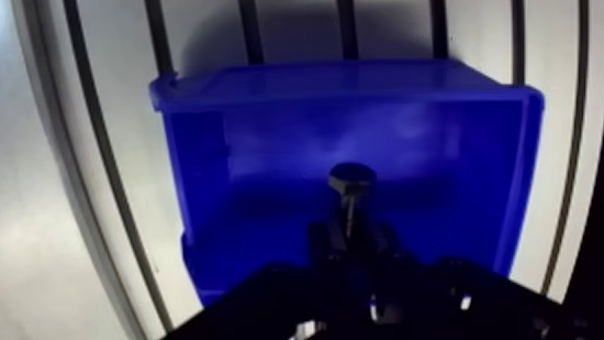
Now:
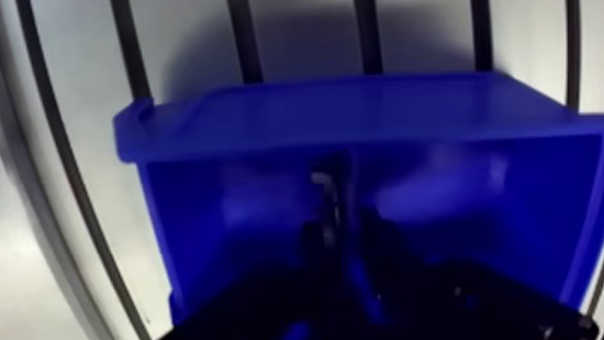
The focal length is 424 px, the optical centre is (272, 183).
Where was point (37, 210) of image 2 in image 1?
[68, 168]
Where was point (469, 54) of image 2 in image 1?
[428, 46]
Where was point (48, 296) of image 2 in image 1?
[70, 247]
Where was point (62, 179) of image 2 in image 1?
[91, 142]
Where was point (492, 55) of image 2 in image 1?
[448, 47]
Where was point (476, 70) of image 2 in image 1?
[434, 58]
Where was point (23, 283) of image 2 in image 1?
[47, 235]
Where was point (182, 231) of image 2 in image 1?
[196, 180]
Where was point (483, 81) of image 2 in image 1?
[440, 66]
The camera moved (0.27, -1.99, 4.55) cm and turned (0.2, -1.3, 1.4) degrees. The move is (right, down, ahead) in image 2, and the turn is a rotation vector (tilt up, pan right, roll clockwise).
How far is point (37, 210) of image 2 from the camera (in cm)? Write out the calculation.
Same point in image 1: (68, 168)
Lens distortion: too large to triangulate
Estimated depth ≈ 20.0 cm
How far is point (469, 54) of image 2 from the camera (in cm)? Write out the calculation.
Same point in image 1: (428, 46)
Lens distortion: too large to triangulate
Estimated depth ≈ 15.9 cm
